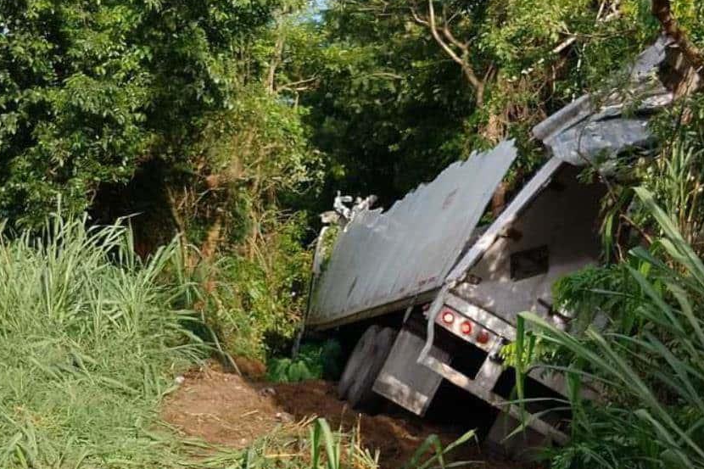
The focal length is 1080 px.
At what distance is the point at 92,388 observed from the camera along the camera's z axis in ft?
21.7

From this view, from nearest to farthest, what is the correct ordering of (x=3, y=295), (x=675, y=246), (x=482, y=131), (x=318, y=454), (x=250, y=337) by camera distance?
(x=675, y=246) < (x=318, y=454) < (x=3, y=295) < (x=250, y=337) < (x=482, y=131)

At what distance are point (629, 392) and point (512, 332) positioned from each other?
361cm

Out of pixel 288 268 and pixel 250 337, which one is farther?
pixel 288 268

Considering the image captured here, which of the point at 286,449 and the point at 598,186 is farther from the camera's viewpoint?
the point at 598,186

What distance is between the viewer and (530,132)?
7394 millimetres

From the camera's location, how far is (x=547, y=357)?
485cm

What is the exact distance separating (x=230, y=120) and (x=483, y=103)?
11.8ft

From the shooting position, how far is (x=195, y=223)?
13486 millimetres

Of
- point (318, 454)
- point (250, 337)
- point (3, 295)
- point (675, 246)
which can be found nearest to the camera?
point (675, 246)

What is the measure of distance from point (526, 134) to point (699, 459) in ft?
13.8

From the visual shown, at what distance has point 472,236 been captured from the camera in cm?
809

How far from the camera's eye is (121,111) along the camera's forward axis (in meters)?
9.50

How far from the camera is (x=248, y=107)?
12.2 m

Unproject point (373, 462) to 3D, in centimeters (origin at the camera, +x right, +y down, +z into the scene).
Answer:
(11, 119, 563)

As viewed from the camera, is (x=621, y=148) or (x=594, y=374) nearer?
(x=594, y=374)

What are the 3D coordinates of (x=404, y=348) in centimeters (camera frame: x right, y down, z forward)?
(39, 87, 816)

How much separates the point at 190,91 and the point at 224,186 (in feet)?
11.0

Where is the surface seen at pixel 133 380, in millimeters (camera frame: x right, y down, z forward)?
(-1427, 953, 7040)

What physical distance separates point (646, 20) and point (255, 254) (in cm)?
947

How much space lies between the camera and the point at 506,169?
787 cm

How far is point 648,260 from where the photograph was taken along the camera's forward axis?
144 inches

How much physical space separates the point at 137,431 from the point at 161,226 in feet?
23.2
